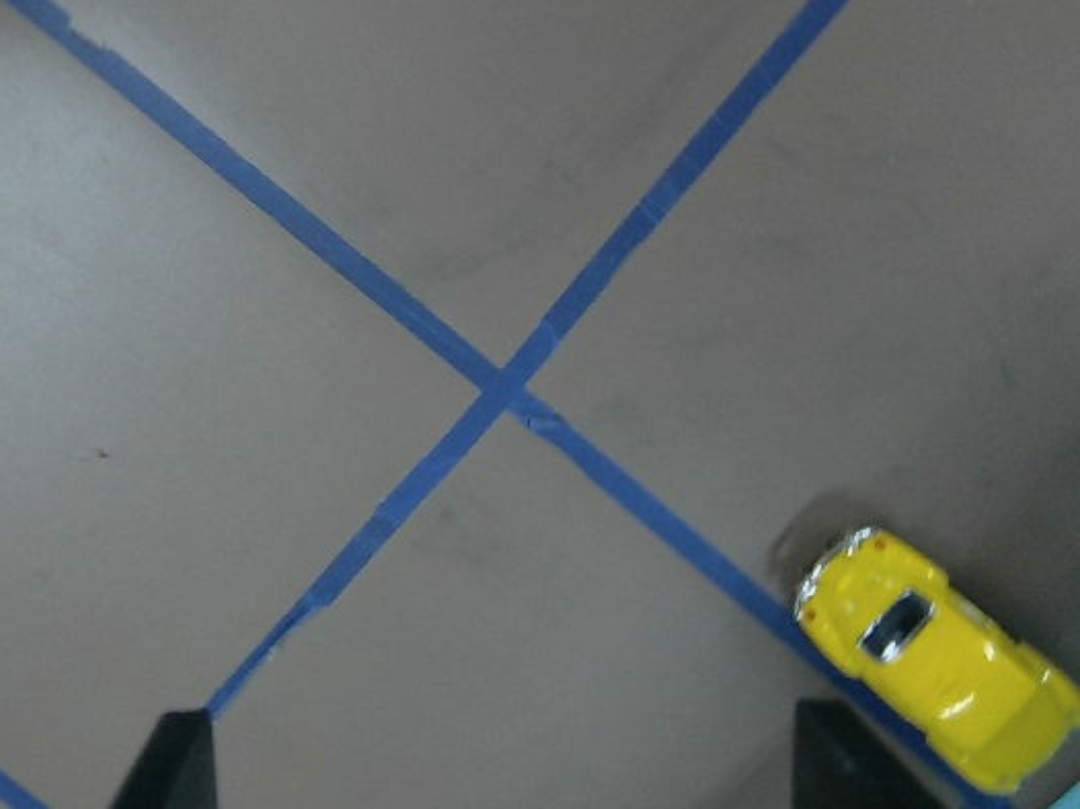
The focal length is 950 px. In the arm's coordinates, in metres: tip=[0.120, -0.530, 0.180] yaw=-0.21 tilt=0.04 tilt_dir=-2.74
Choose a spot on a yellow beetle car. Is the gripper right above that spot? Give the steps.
Yellow beetle car: pixel (994, 709)
Going straight down, the gripper lands at: (479, 488)
Error right in the picture ≈ 0.167 m
Error up in the picture ≈ -0.068 m
Picture right, in the arm's axes = (cos(yaw), sin(yaw)) = (cos(-0.21), sin(-0.21)) = (0.978, -0.208)
Picture up, in the arm's axes = (-sin(yaw), cos(yaw)) = (0.208, 0.978)
Move = error right × picture right + error up × picture up = 0.167 × (0.978, -0.208) + (-0.068) × (0.208, 0.978) = (0.149, -0.101) m
New position = tip + move = (0.120, -0.530) + (0.149, -0.101) = (0.269, -0.631) m
Length of the move = √(0.149² + (-0.101)²) = 0.180 m
Lined up (within 0.02 m)? 0.180 ≥ 0.02, so no
